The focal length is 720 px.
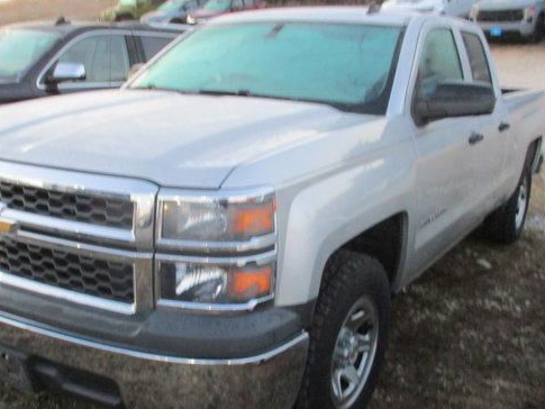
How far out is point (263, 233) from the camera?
7.68 feet

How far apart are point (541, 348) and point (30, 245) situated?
2.79m

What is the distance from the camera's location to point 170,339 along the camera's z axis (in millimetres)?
2262

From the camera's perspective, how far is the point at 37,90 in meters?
5.69

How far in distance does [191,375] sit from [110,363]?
0.29 meters

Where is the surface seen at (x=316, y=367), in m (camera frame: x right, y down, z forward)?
(0.16, 0.60, 2.62)

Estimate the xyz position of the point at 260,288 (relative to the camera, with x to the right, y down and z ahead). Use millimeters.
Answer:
(-41, 275, 2354)

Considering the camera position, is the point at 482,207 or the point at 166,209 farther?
the point at 482,207

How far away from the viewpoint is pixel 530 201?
6.84m

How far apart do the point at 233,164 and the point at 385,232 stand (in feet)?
3.89

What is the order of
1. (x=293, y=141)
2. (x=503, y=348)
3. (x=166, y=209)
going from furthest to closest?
(x=503, y=348) > (x=293, y=141) > (x=166, y=209)

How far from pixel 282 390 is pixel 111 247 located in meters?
0.75

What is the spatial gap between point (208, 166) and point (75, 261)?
587mm

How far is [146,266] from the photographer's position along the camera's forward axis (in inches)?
91.1

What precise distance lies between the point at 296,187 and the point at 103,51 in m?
4.42

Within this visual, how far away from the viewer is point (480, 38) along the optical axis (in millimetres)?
4866

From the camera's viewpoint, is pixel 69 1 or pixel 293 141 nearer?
pixel 293 141

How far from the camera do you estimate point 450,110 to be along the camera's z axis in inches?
134

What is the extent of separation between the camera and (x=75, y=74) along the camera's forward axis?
5.48 m

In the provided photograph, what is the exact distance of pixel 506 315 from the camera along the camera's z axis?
4393 millimetres

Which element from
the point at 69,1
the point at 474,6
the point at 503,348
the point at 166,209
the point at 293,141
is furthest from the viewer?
the point at 69,1

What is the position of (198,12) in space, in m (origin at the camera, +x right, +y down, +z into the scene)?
(-2.63, -6.77, 25.49)
